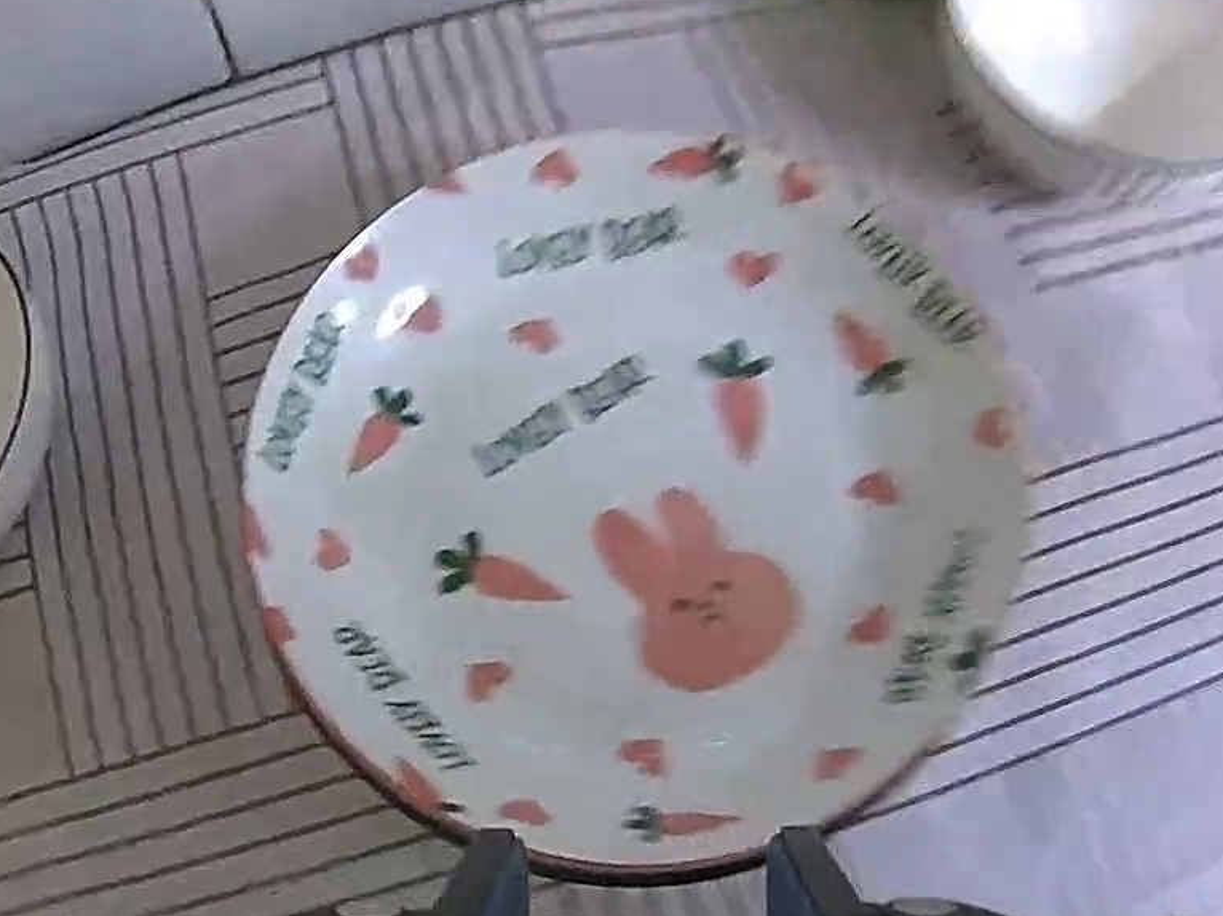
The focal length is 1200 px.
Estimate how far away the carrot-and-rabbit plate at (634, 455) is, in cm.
30.2
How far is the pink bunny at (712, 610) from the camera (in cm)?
31.9
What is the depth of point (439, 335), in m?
0.326
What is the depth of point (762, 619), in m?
0.306
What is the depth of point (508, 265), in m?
0.329
